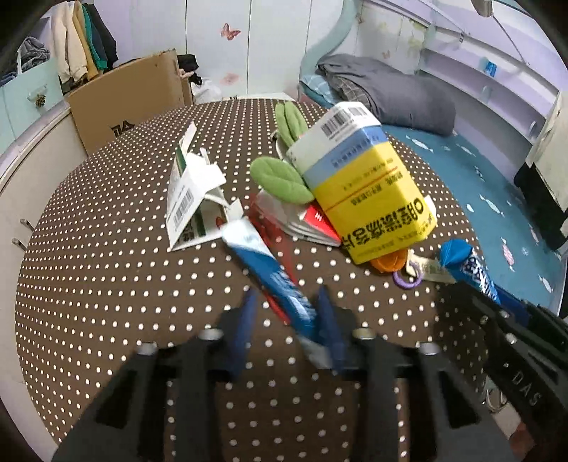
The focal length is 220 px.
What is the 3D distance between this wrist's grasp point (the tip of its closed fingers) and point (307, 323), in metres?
0.03

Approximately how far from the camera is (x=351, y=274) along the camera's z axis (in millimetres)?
144

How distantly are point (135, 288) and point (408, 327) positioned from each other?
18.9 centimetres

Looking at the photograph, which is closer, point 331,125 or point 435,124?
point 331,125

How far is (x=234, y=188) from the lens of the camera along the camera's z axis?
19.0 cm

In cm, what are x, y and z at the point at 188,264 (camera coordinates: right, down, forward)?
(-6.8, 1.9, 14.0)

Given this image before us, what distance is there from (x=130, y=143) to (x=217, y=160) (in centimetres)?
18.6

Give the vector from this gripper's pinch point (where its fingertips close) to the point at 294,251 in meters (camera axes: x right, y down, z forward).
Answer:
(0.006, -0.025, 0.022)

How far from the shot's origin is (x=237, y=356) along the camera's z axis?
0.07 metres

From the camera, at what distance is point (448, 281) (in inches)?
5.52

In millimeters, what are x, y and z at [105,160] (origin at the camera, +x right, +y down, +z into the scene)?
(-268, -114, 226)

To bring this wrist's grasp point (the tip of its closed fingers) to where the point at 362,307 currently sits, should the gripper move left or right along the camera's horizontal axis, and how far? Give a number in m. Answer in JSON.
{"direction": "right", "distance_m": 0.049}

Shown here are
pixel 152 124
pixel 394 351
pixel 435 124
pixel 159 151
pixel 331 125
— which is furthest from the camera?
pixel 435 124

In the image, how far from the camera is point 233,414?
86 mm

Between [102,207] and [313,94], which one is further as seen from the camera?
[313,94]

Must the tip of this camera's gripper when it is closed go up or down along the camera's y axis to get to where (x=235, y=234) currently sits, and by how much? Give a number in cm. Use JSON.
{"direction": "up", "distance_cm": 3.7}

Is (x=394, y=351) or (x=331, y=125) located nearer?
(x=394, y=351)

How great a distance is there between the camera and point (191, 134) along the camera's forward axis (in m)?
0.14

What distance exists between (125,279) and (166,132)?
0.788 feet

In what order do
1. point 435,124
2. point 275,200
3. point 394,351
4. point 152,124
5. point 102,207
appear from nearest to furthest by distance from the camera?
1. point 394,351
2. point 275,200
3. point 102,207
4. point 152,124
5. point 435,124

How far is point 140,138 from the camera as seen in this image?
259 millimetres

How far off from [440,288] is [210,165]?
193mm

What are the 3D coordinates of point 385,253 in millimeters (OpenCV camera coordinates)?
(62, 10, 126)

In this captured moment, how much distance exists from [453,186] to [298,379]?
3.228 feet

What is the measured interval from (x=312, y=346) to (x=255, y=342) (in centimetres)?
3.2

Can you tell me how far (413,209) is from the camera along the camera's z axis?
0.11 m

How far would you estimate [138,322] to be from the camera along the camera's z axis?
0.11m
